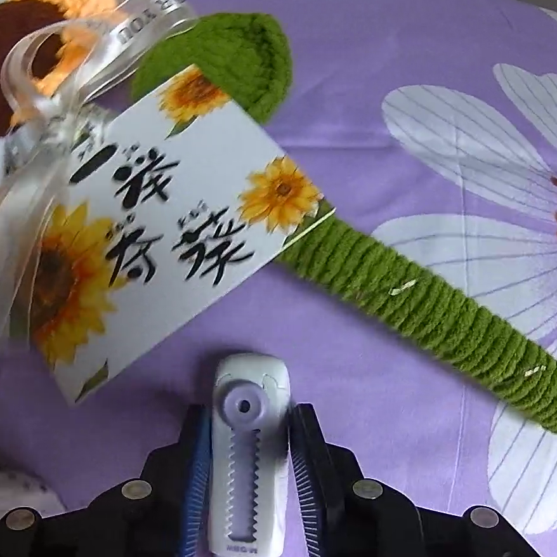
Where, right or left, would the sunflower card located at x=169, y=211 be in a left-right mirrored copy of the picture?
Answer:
Right.
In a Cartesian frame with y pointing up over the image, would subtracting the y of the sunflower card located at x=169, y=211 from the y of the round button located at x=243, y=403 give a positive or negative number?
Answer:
Negative.
